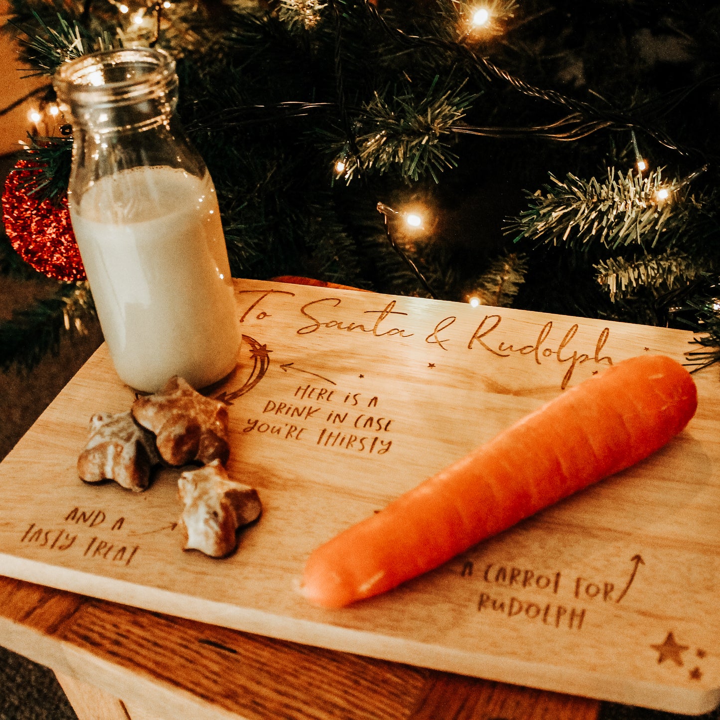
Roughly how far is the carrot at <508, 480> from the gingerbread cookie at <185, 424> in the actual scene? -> The direct distance between the carrot at <508, 480> and the gingerbread cookie at <185, 424> works out to 12.6 centimetres.
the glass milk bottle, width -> The glass milk bottle is roughly 5.5 centimetres across.
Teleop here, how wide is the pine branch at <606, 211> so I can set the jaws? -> The physical width of the pine branch at <606, 211> comes out to 3.8 centimetres.
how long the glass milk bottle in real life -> End to end, the glass milk bottle spans about 13.6 centimetres.
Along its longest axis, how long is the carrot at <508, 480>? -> Based on the photo, the length of the carrot at <508, 480> is estimated at 16.6 centimetres.
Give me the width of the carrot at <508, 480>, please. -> Measured across, the carrot at <508, 480> comes to 3.1 centimetres.
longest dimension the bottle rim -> The longest measurement of the bottle rim is around 4.5 centimetres.
